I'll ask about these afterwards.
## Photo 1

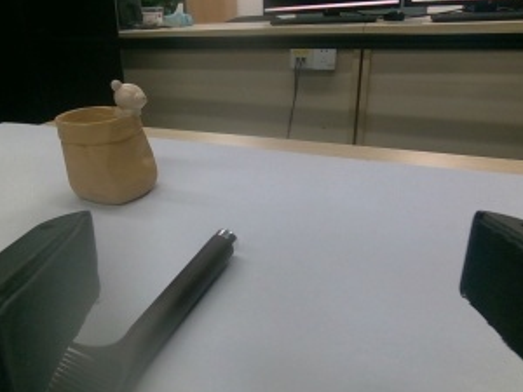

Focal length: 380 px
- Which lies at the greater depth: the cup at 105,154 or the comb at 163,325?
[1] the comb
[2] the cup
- 2
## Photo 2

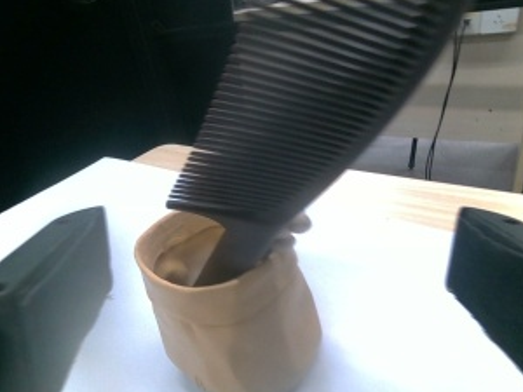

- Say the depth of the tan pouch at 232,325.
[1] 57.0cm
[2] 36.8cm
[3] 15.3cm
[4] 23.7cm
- 3
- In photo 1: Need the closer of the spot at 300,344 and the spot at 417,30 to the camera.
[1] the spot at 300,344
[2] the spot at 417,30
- 1
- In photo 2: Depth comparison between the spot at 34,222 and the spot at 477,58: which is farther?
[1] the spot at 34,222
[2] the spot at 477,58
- 2
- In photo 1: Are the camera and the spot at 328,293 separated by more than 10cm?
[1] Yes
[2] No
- 1
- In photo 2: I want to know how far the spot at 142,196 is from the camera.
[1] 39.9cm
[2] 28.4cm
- 1
